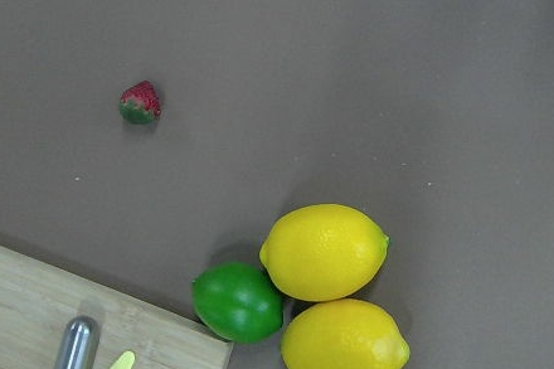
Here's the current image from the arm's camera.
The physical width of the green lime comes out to 6.4 centimetres.
